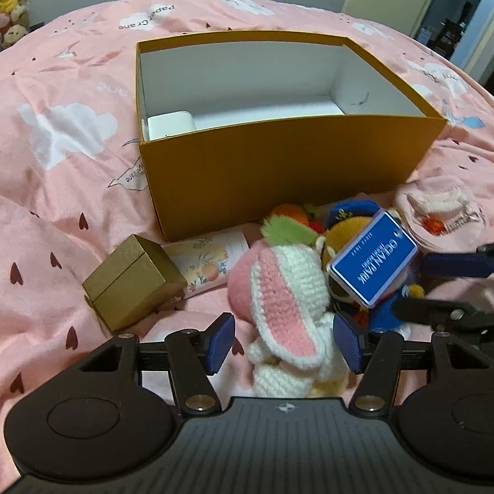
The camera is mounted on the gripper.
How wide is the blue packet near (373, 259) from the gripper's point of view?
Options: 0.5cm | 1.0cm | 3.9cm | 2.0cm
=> 3.9cm
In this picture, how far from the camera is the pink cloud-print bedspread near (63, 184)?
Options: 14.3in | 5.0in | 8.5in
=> 8.5in
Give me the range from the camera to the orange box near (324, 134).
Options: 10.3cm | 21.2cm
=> 21.2cm
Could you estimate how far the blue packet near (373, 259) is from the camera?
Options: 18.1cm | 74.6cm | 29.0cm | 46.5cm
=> 18.1cm
